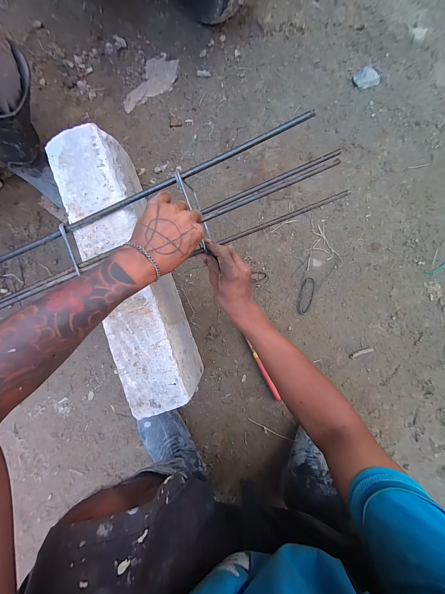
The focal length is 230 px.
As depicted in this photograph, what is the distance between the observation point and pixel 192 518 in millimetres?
224

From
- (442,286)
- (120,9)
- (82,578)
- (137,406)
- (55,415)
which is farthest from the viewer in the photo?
(120,9)

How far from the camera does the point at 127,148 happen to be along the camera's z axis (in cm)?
62.6

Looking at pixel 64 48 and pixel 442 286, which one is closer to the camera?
pixel 442 286

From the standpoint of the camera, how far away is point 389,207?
531mm

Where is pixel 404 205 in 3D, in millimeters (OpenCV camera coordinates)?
(431, -217, 533)

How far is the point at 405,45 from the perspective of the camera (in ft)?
1.785

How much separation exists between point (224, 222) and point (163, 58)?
512 millimetres

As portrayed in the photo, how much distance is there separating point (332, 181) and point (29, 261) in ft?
2.674

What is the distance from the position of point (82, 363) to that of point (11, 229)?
439mm

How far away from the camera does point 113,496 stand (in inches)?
8.53

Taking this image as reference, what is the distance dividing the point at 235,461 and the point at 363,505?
1.274 feet

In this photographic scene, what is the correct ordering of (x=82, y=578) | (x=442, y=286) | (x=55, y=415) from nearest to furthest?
(x=82, y=578)
(x=442, y=286)
(x=55, y=415)

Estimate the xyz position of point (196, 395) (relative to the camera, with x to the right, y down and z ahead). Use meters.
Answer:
(-0.063, 0.245, 0.559)

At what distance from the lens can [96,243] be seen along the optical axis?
1.264ft

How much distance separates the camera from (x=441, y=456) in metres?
0.505

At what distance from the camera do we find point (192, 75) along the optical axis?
1.993 ft

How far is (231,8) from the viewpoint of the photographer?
49.1 centimetres

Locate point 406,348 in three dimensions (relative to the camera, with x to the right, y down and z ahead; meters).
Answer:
(0.427, 0.120, 0.522)

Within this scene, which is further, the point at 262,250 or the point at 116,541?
the point at 262,250

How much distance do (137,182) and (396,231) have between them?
63.9 centimetres

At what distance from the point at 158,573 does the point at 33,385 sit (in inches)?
7.17

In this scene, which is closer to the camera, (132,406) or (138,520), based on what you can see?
(138,520)
